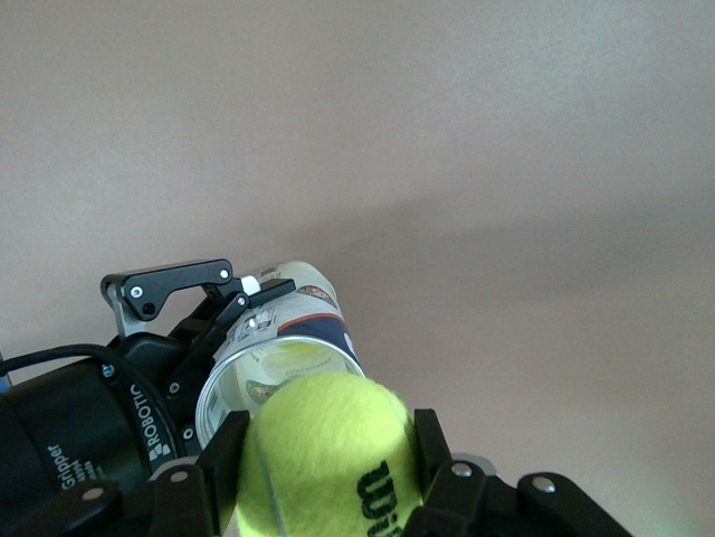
est. distance the ball at [325, 455] to the spot at [549, 405] (centimeters) ... 42
the ball at [325, 455] observed depth (centimeters) ... 12
the spot at [516, 351] to the spot at [528, 429] straight line (centimeters) ... 10
farther from viewpoint the spot at [528, 429] vs the spot at [635, 141] ... spot at [528, 429]
